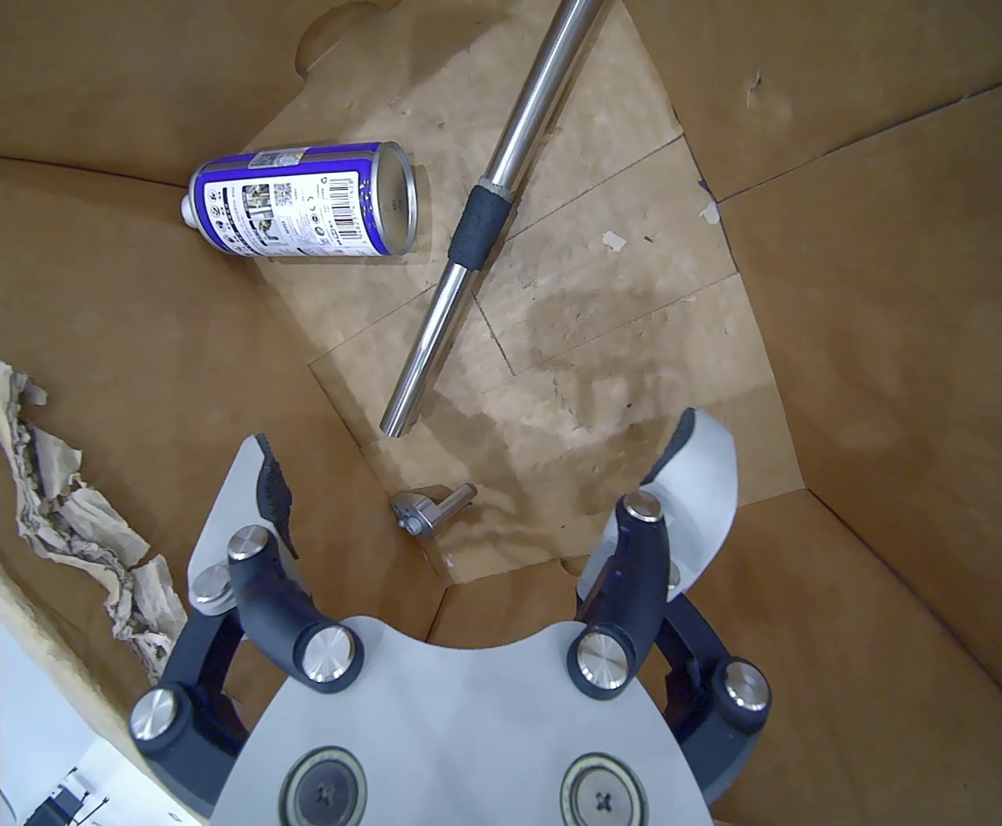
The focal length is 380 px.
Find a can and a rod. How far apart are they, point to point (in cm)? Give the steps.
Can: pixel (300, 199), depth ~ 15.1 cm
Rod: pixel (483, 212), depth ~ 16.5 cm
Difference across the image ~ 7.5 cm
Depth difference = 16.5 - 15.1 = 1.4 cm
Straight-line distance = sqrt(difference across the image**2 + depth difference**2) = sqrt(7.5**2 + 1.4**2) = 7.6 cm
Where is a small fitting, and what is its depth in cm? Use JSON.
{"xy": [430, 513], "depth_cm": 22.8}
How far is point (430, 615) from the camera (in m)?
0.235
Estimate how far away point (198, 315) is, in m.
0.176
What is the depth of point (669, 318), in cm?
17.3
